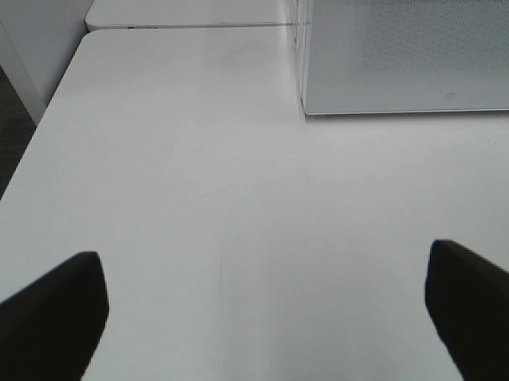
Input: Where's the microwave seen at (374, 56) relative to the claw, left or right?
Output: right
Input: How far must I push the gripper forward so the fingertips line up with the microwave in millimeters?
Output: approximately 381 millimetres
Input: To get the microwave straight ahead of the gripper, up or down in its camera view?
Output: up
